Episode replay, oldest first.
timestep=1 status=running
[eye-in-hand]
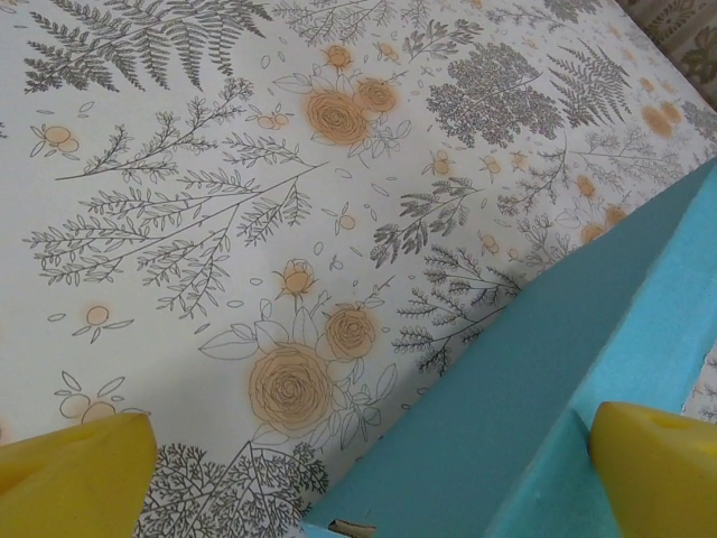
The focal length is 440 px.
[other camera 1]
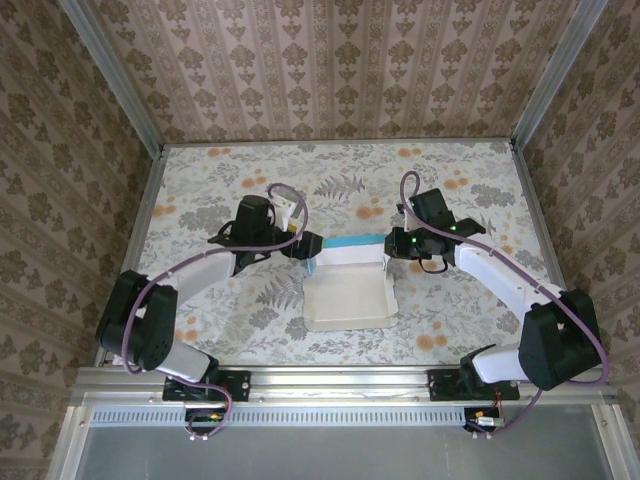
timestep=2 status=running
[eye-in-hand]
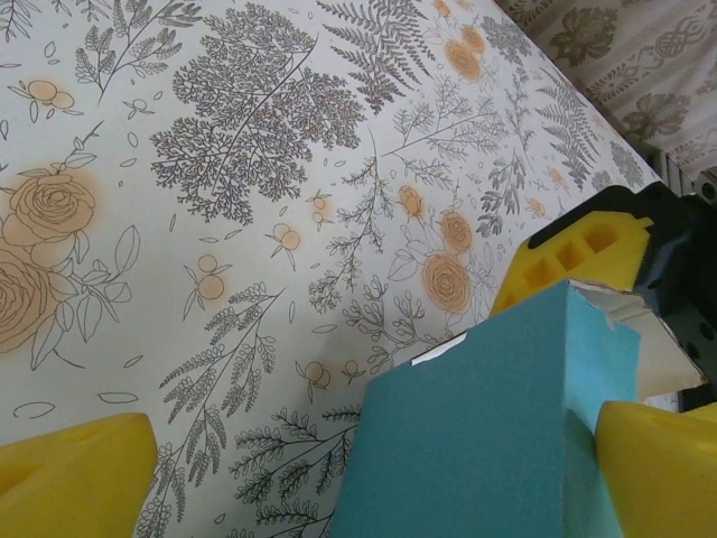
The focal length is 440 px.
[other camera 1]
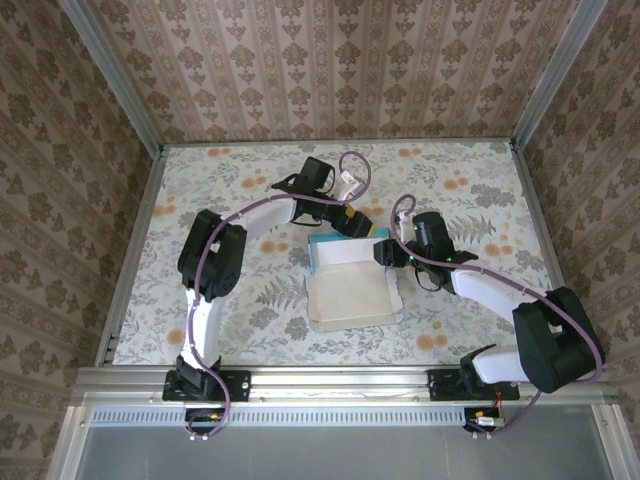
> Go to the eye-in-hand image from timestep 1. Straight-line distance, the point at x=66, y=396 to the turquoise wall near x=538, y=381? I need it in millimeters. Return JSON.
{"result_mm": 172}
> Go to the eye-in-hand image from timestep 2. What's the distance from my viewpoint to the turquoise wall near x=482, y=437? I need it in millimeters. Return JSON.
{"result_mm": 110}
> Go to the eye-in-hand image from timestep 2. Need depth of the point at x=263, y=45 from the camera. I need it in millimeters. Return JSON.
{"result_mm": 257}
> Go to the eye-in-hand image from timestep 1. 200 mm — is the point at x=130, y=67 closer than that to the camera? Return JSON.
{"result": false}
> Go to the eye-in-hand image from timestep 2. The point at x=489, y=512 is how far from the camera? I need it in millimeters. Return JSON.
{"result_mm": 96}
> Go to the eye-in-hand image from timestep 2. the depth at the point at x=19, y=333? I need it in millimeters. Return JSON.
{"result_mm": 150}
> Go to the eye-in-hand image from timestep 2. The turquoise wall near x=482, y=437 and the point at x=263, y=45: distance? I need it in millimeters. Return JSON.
{"result_mm": 246}
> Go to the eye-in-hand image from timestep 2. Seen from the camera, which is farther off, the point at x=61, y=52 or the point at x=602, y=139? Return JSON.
{"result": "point at x=602, y=139"}
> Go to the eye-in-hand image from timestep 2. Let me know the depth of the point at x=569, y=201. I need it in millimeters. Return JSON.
{"result_mm": 388}
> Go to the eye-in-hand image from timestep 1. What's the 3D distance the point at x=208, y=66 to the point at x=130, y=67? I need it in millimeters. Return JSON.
{"result_mm": 43}
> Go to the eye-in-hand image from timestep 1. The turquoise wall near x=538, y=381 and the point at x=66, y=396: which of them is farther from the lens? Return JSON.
{"result": "point at x=66, y=396"}
